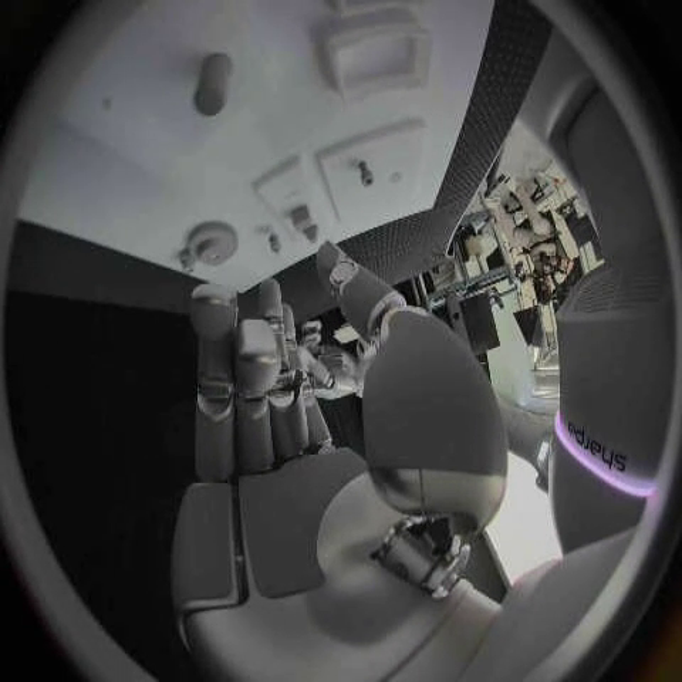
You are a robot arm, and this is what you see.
is point <276, 226> nearer to camera compared to point <469, 289>
Write 1 for yes and 0 for no.

1

Work out how far point <223, 223> is from point <496, 367>. [cm]

Estimated: 424 cm.

What's the depth to point <490, 367>, in cm?

Somewhere near 297 cm.

How far does point <496, 367> lie from the point of view of this shot, in cm?

Point <496, 367> sits about 290 cm away.

What's the camera's distance to point <223, 223>, in cm?

The camera is 18 cm from point <223, 223>.

Between point <461, 240> and point <469, 289>, how far is it, in cm?

They're about 28 cm apart.

Looking at this photo, what's the depth of point <313, 233>, in cm?

About 23 cm from the camera.

